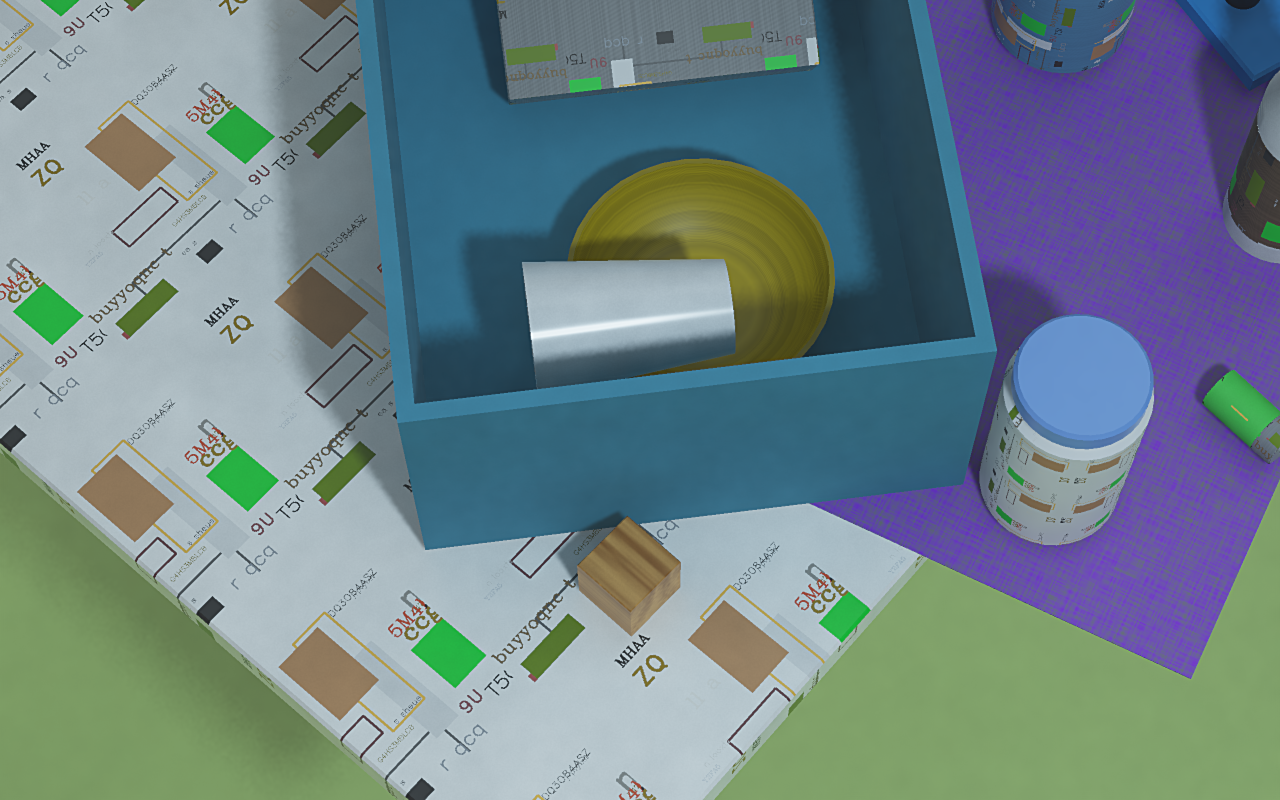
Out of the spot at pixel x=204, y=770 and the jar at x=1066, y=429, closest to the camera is the jar at x=1066, y=429.
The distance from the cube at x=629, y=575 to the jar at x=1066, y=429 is 0.25 m.
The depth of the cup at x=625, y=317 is 1.43 m.
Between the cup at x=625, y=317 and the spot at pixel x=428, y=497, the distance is 0.14 m.
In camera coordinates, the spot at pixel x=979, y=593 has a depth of 2.37 m.
